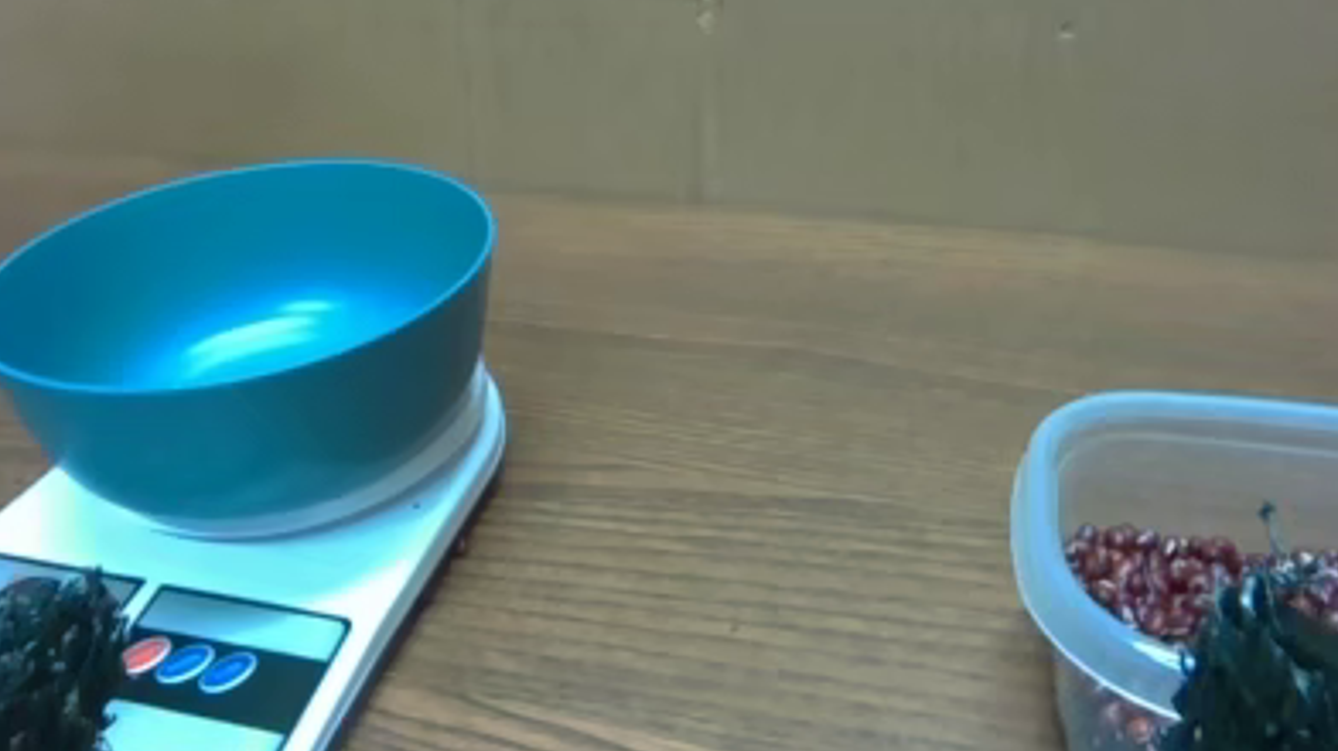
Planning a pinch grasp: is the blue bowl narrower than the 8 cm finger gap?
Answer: no
